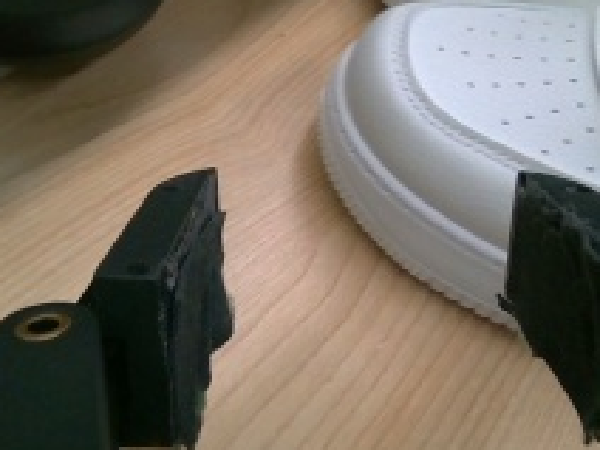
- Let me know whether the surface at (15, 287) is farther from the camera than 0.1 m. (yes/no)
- yes
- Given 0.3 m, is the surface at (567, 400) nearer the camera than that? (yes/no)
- yes
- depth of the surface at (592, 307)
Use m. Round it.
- approx. 0.08 m
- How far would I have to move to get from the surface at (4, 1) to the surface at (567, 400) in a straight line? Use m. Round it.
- approx. 0.21 m
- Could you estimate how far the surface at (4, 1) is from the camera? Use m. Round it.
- approx. 0.17 m
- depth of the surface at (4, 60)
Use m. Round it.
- approx. 0.18 m
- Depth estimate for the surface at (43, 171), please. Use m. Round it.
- approx. 0.19 m
